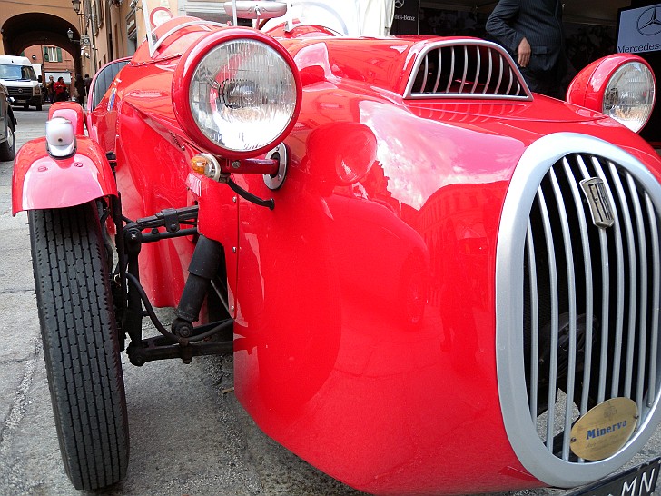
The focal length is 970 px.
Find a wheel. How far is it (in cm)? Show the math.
Pixel: (80, 344)
Opposite edges: (61, 211), (99, 486)
Size in pixels = √((99 − 61)² + (486 − 211)²) = 278 px
Real size ≈ 50.0 cm
Depth = focal length × real size / size in pixels = 970 × 50.0 / 278 = 174.5 cm
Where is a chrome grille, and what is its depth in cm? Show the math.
Pixel: (581, 314)
Opposite edges: (578, 461), (597, 156)
Size in pixels = √((597 − 578)² + (461 − 156)²) = 306 px
Real size ≈ 47.9 cm
Depth = focal length × real size / size in pixels = 970 × 47.9 / 306 = 151.8 cm
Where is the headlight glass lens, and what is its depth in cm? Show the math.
Pixel: (242, 94)
Opposite edges: (239, 151), (246, 39)
Size in pixels = √((246 − 239)² + (151 − 39)²) = 112 px
Real size ≈ 17.3 cm
Depth = focal length × real size / size in pixels = 970 × 17.3 / 112 = 149.8 cm
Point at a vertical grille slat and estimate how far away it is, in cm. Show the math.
Pixel: (573, 312)
Opposite edges: (551, 167), (567, 459)
Size in pixels = √((567 − 551)² + (459 − 167)²) = 292 px
Real size ≈ 43.5 cm
Depth = focal length × real size / size in pixels = 970 × 43.5 / 292 = 144.5 cm
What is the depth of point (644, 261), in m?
1.51
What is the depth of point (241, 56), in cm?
148.4
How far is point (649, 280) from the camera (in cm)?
155.5
